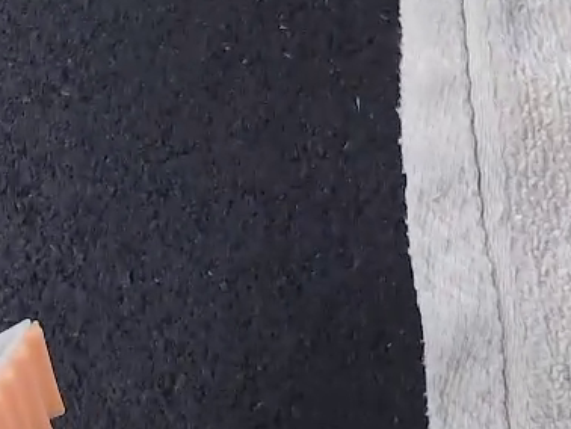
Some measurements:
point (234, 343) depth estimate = 14.9 centimeters
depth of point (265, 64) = 16.1 centimeters
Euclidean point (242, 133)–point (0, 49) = 5.9 centimeters
